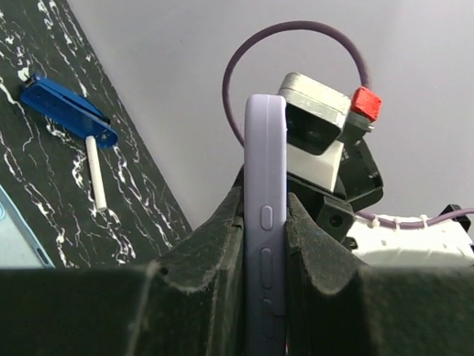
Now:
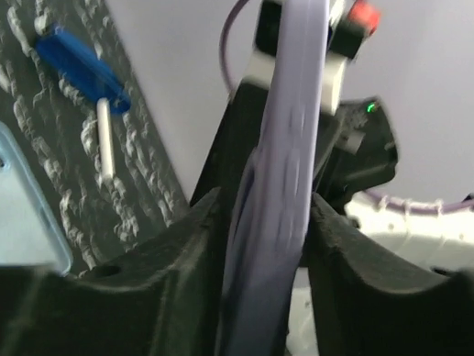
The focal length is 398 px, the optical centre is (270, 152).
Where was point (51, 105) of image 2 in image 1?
[41, 149]
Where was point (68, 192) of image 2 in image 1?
[62, 230]
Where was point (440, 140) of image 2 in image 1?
[421, 133]
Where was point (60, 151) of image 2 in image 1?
[54, 191]
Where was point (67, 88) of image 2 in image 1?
[55, 131]
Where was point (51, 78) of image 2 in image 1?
[39, 124]
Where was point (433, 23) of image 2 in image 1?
[400, 21]
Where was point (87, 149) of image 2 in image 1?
[80, 184]
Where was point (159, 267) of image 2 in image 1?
on the gripper
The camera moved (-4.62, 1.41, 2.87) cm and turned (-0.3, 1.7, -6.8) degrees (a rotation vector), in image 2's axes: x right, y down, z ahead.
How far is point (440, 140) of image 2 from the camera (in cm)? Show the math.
Same point in image 1: (421, 133)
Lens distortion: small
With the camera's turn undone = (421, 133) rotated by (0.3, -1.7, 6.8) degrees = (409, 148)
Parallax in x = 409 - 440 = -31 px
Pixels from centre = 409 - 270 = 139 px
Depth = (focal length · move right - pixels from centre · move ahead) / parallax = (398 · (-4.62) - 139 · 2.87) / (-31) = (-1838.76 - 398.93) / (-31) = -2237.69 / (-31) = 72.2 cm
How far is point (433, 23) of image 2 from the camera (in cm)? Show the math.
Same point in image 1: (400, 21)
Lens distortion: small
With the camera's turn undone = (400, 21) rotated by (0.3, -1.7, 6.8) degrees = (402, 35)
Parallax in x = 402 - 433 = -31 px
Pixels from centre = 402 - 270 = 132 px
Depth = (focal length · move right - pixels from centre · move ahead) / parallax = (398 · (-4.62) - 132 · 2.87) / (-31) = (-1838.76 - 378.84) / (-31) = -2217.6 / (-31) = 71.5 cm
